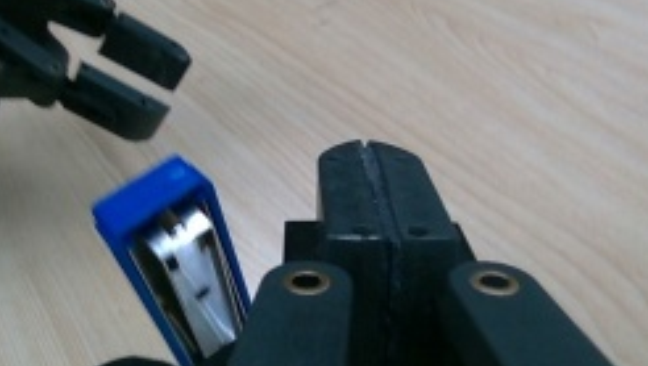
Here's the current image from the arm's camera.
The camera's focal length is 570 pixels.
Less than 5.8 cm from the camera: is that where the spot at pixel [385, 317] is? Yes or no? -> no
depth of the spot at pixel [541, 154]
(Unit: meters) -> roughly 0.305 m
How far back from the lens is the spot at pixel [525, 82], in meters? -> roughly 0.346 m
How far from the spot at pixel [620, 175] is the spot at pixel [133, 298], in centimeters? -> roughly 24.5 cm
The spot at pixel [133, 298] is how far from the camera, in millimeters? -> roughly 266 mm
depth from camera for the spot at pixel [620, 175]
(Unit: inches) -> roughly 11.4 in
